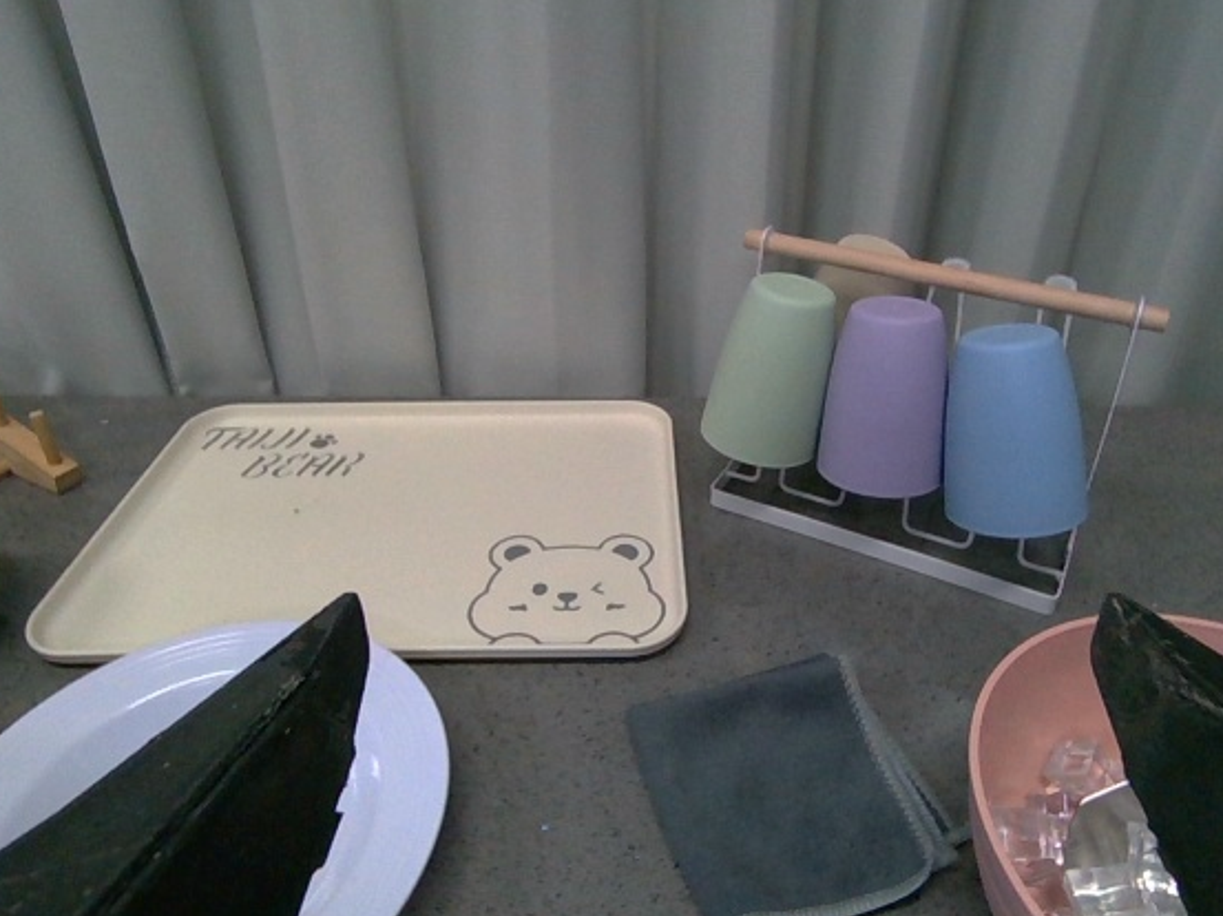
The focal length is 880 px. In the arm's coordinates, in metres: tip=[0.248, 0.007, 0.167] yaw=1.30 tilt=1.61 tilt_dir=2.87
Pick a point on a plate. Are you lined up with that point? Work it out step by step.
Plate: pixel (51, 755)
Where the gripper would land, going straight down: below the picture
Gap right in the picture ≈ -0.285 m
Gap up in the picture ≈ 0.204 m
Picture right, in the arm's axes = (cos(yaw), sin(yaw)) = (cos(1.30), sin(1.30)) = (0.267, 0.964)
Picture up, in the arm's axes = (-sin(yaw), cos(yaw)) = (-0.964, 0.267)
Move = gap right × picture right + gap up × picture up = -0.285 × (0.267, 0.964) + 0.204 × (-0.964, 0.267) = (-0.273, -0.220) m
Goal = tip + move = (0.248, 0.007) + (-0.273, -0.220) = (-0.025, -0.213) m
Length of the move = √((-0.273)² + (-0.220)²) = 0.351 m
Lined up (within 0.02 m)? 0.351 ≥ 0.02, so no
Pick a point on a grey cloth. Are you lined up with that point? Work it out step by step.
Grey cloth: pixel (799, 821)
Where the gripper would land, going straight down: below the picture
Gap right in the picture ≈ 0.059 m
Gap up in the picture ≈ 0.189 m
Picture right, in the arm's axes = (cos(yaw), sin(yaw)) = (cos(1.30), sin(1.30)) = (0.267, 0.964)
Picture up, in the arm's axes = (-sin(yaw), cos(yaw)) = (-0.964, 0.267)
Move = gap right × picture right + gap up × picture up = 0.059 × (0.267, 0.964) + 0.189 × (-0.964, 0.267) = (-0.166, 0.107) m
Goal = tip + move = (0.248, 0.007) + (-0.166, 0.107) = (0.082, 0.114) m
Length of the move = √((-0.166)² + 0.107²) = 0.197 m
Lined up (within 0.02 m)? 0.197 ≥ 0.02, so no
